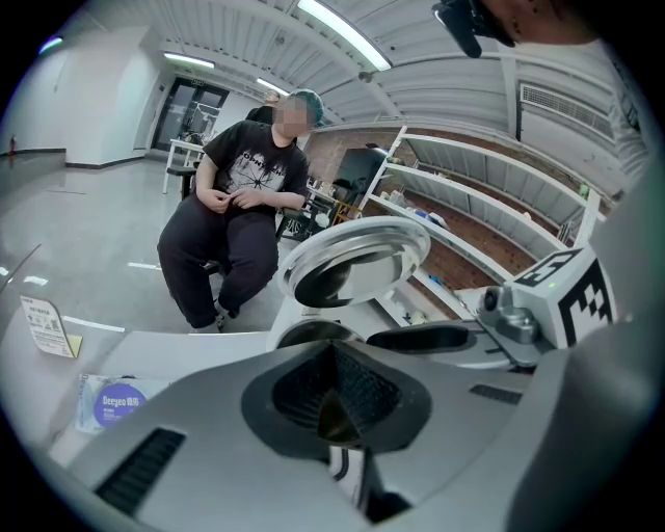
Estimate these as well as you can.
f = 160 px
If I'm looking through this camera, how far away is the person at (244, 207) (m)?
0.602

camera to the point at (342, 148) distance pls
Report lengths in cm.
324.4

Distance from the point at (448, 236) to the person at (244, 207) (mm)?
1418

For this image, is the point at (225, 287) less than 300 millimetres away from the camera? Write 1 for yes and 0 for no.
0

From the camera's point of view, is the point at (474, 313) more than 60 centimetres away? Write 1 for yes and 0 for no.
1

